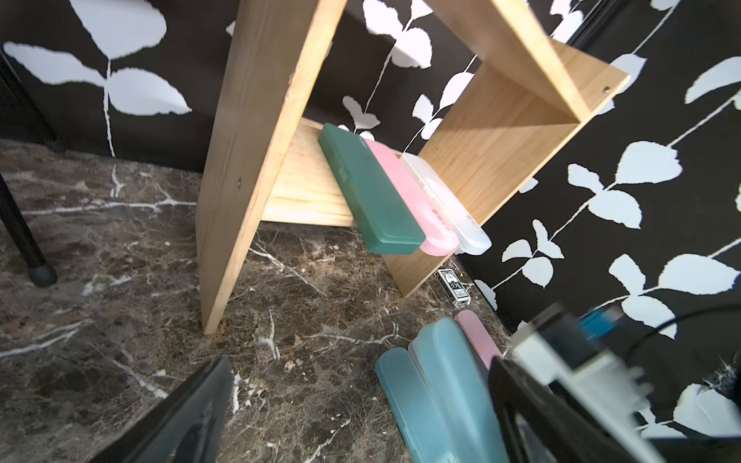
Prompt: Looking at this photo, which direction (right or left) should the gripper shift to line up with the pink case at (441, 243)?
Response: right

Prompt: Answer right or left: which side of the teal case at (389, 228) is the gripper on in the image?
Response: left

